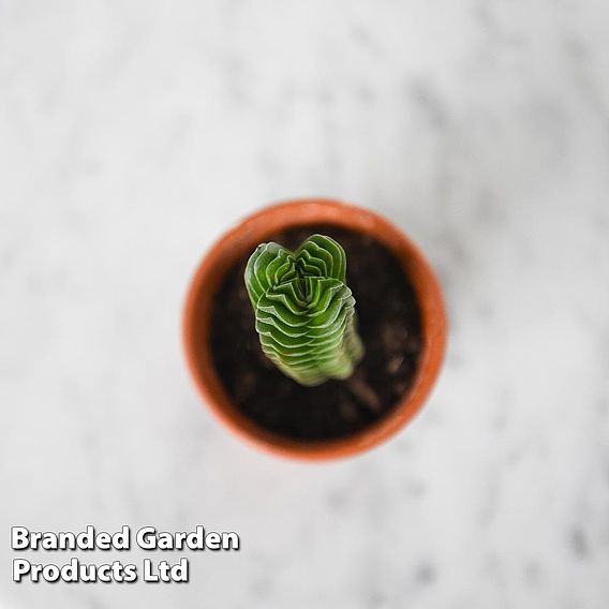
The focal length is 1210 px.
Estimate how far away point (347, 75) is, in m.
0.345
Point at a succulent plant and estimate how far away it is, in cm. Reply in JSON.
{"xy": [305, 309], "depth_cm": 25.7}
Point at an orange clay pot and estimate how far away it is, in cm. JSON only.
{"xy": [246, 246], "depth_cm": 30.8}
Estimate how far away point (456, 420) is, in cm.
33.0
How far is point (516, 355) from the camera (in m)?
0.331
